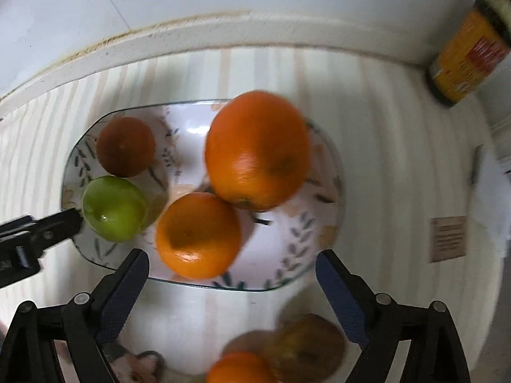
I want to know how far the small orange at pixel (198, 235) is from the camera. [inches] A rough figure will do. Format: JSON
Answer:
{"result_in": 6}
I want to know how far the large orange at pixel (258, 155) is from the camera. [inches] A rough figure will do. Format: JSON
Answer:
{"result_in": 5}
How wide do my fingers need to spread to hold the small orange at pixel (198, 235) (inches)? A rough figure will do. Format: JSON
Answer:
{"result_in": 2}
